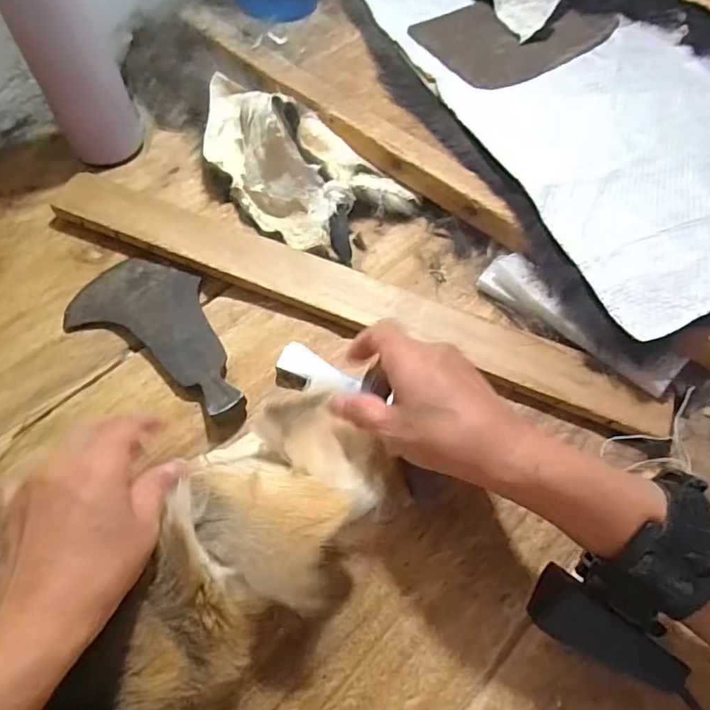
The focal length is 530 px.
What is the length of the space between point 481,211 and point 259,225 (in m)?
0.183

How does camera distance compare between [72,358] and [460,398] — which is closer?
[460,398]

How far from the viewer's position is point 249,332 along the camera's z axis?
0.401 m

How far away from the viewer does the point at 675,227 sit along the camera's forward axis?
397 mm

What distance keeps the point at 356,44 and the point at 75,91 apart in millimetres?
260

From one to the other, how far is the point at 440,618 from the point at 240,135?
16.40 inches

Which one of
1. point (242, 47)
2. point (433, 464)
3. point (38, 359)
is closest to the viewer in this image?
point (433, 464)

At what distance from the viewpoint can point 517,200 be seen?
40.6cm

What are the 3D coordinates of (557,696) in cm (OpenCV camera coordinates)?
(11.0, 18.5, 28.5)

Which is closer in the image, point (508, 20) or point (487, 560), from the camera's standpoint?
point (487, 560)

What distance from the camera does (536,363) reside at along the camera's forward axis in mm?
373

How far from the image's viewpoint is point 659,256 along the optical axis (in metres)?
0.379

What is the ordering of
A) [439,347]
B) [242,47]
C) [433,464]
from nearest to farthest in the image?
1. [433,464]
2. [439,347]
3. [242,47]

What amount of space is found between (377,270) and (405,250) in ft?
0.108

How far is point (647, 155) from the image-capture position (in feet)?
1.426

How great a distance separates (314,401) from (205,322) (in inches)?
4.52

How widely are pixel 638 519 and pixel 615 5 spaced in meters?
0.563

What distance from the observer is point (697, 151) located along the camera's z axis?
44.1 centimetres

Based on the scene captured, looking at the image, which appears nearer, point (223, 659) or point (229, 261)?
point (223, 659)

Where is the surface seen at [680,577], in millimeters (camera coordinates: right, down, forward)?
(137, 94, 224)

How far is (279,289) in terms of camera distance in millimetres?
403

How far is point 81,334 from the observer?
39.7 cm

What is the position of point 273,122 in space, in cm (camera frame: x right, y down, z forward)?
(-6.3, -17.9, 41.4)
